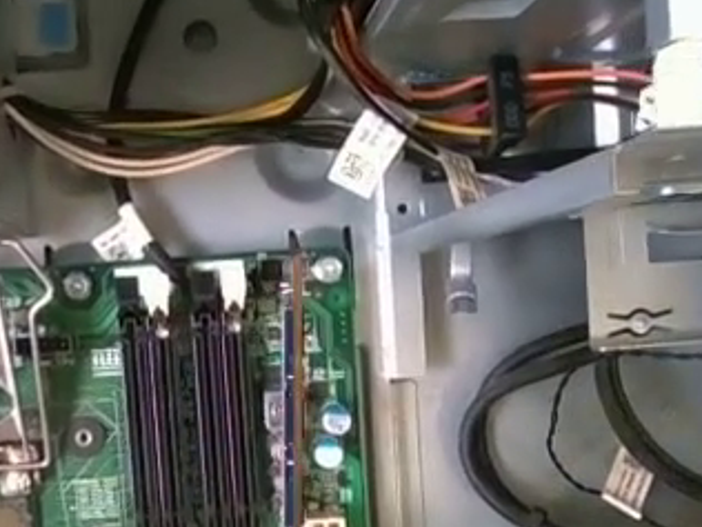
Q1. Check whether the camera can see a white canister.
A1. no

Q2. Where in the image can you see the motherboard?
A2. (x=87, y=503)

